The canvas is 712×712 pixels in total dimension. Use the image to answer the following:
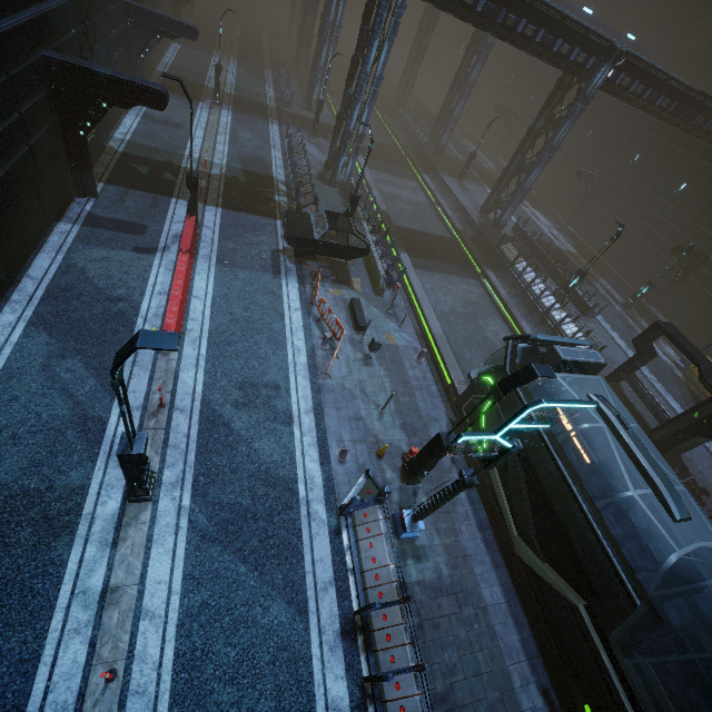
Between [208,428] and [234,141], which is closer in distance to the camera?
[208,428]

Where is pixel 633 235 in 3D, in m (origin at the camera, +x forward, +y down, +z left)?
(31.20, -10.58, -24.33)

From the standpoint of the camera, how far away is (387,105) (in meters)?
47.1

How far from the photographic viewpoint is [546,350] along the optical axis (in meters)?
10.5

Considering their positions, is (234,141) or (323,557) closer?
(323,557)

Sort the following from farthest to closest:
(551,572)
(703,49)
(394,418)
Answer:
(703,49) → (394,418) → (551,572)

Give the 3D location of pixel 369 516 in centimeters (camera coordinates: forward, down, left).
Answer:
(969, 437, -38)

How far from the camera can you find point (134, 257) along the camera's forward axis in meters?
13.9

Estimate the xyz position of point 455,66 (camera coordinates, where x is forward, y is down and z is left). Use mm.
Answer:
(59094, -48106, -16528)

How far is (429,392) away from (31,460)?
1230 cm

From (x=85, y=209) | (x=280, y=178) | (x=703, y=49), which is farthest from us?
(x=703, y=49)

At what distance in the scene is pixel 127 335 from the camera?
11570 mm

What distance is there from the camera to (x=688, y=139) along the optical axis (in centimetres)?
2798

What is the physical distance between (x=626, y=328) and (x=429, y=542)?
23.3 meters

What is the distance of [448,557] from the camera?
10258 mm

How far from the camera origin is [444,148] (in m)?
38.0

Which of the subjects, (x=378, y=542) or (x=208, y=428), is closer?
(x=378, y=542)

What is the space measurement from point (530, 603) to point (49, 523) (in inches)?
525

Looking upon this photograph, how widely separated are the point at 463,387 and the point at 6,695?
49.7 feet

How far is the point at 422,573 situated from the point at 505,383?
580cm

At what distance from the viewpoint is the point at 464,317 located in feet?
68.7

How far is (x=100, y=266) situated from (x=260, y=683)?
13.7 meters

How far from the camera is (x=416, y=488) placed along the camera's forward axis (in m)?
11.4
